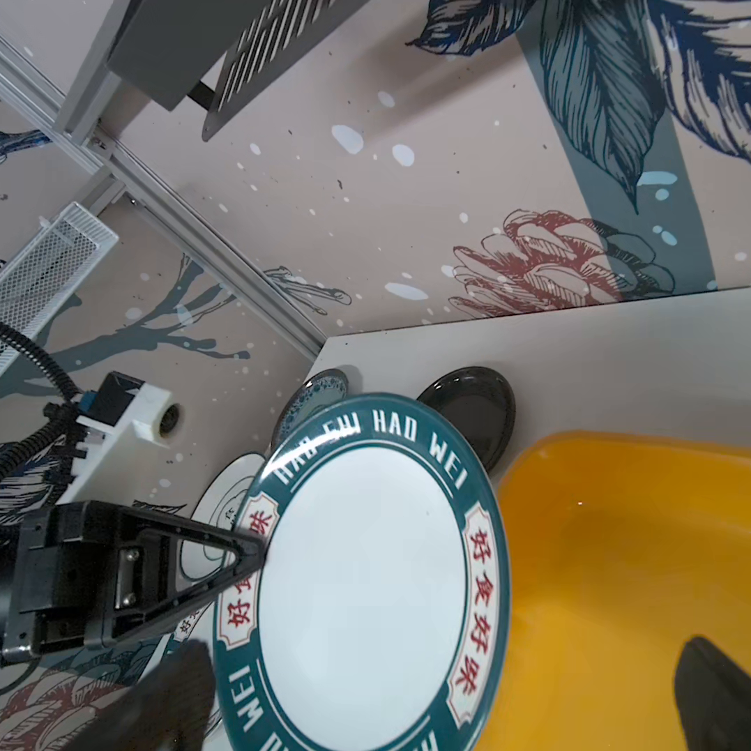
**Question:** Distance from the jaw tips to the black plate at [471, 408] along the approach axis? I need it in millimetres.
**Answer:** 384 mm

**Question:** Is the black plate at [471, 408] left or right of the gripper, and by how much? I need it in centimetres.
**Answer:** right 2.6 cm

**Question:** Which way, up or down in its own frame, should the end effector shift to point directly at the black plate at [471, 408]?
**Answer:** down

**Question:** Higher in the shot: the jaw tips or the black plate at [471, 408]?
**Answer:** the black plate at [471, 408]

